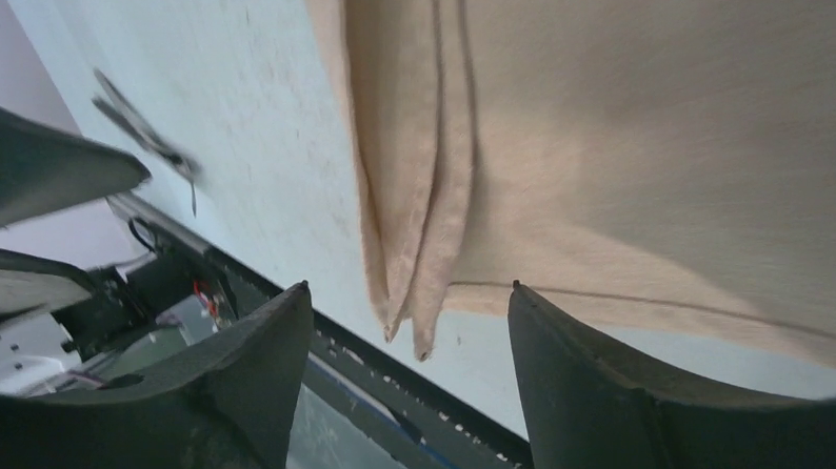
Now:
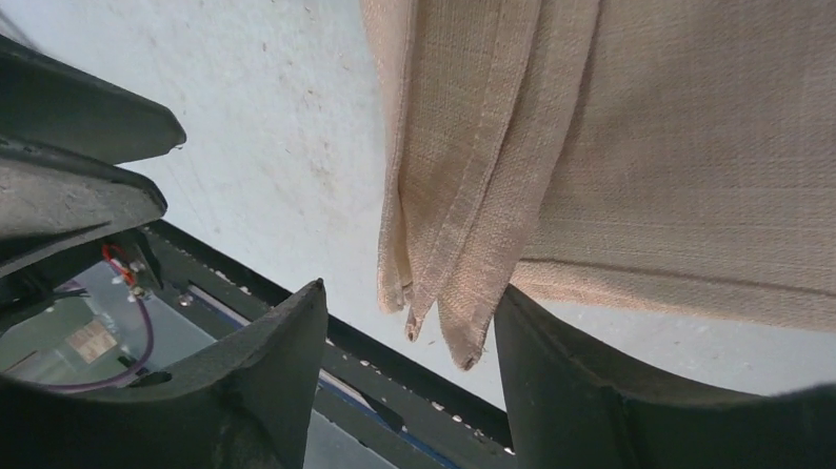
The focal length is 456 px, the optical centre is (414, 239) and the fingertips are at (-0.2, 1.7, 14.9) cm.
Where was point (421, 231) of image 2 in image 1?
[391, 262]
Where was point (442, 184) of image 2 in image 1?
[400, 228]
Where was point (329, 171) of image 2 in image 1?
[345, 220]
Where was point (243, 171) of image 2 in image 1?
[290, 221]
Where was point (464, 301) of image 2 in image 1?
[421, 311]
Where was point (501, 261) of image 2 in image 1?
[440, 280]
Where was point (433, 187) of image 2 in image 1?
[396, 230]
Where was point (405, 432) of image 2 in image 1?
[424, 444]
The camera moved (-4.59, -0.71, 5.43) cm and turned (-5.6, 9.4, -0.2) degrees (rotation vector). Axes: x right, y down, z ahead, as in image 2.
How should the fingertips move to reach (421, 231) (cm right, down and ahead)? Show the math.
Same point in image 1: (391, 262)
Lens distortion: small
Corrected for the turn = (391, 262) rotated by (5.6, -9.4, 0.2) degrees = (315, 217)
Shift in x = 315 - 421 = -106 px
Pixels from centre = 315 - 414 = -99 px
Depth = (focal length × move right - pixels from centre × move ahead) / shift = (456 × (-4.59) - (-99) × 5.43) / (-106) = (-2093.04 - (-537.57)) / (-106) = -1555.47 / (-106) = 14.7 cm
Right of the camera = (x - centre x) × depth / focal length = (421 - 414) × 14.7 / 456 = 0.2 cm
Down from the camera = (y - centre y) × depth / focal length = (231 - 239) × 14.7 / 456 = -0.3 cm
From the fingertips = (right, down, depth) - fingertips = (0.2, -0.3, 14.7) - (-0.2, 1.7, 14.9) = (0.4, -2.0, -0.2) cm
Between the fingers? maybe
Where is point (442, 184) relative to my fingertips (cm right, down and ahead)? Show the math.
Same point in image 1: (400, 228)
Lens distortion: small
Corrected for the turn = (400, 228) rotated by (5.6, -9.4, 0.2) degrees = (324, 182)
Shift in x = 324 - 442 = -118 px
Pixels from centre = 324 - 414 = -90 px
Depth = (focal length × move right - pixels from centre × move ahead) / shift = (456 × (-4.59) - (-90) × 5.43) / (-118) = (-2093.04 - (-488.7)) / (-118) = -1604.34 / (-118) = 13.6 cm
Right of the camera = (x - centre x) × depth / focal length = (442 - 414) × 13.6 / 456 = 0.8 cm
Down from the camera = (y - centre y) × depth / focal length = (184 - 239) × 13.6 / 456 = -1.6 cm
From the fingertips = (right, down, depth) - fingertips = (0.8, -1.6, 13.6) - (-0.2, 1.7, 14.9) = (1.0, -3.3, -1.3) cm
Between the fingers? no
